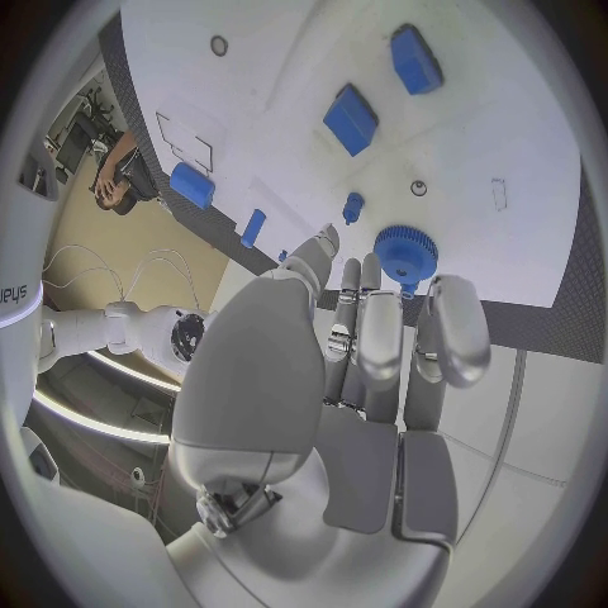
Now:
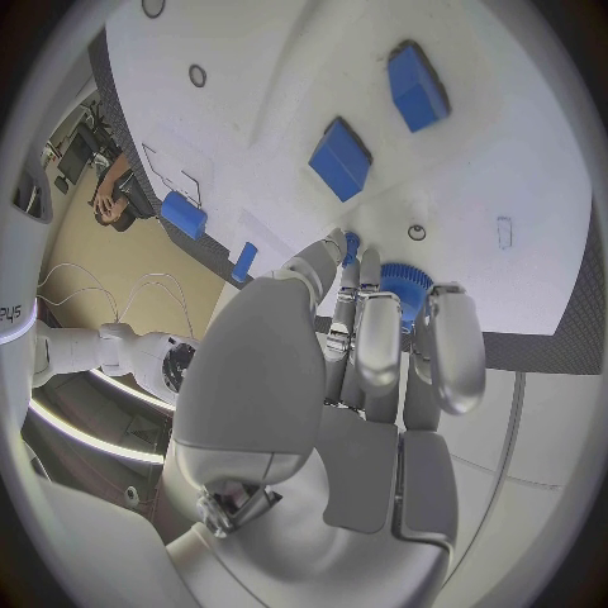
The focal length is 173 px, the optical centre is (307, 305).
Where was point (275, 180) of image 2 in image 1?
[288, 143]
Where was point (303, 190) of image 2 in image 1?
[314, 152]
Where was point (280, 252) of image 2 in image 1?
[287, 218]
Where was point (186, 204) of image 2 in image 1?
[195, 174]
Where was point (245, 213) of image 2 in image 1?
[255, 179]
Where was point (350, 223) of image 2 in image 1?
[356, 183]
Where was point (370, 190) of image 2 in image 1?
[376, 148]
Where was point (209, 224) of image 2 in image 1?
[217, 195]
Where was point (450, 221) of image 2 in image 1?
[449, 180]
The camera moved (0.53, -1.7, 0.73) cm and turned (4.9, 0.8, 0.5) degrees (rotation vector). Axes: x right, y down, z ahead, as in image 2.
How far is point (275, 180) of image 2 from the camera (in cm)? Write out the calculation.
Same point in image 1: (288, 143)
Lens distortion: too large to triangulate
Depth by eye: about 10.5 cm
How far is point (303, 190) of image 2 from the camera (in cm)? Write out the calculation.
Same point in image 1: (314, 152)
Lens distortion: too large to triangulate
Depth by eye: about 10.2 cm
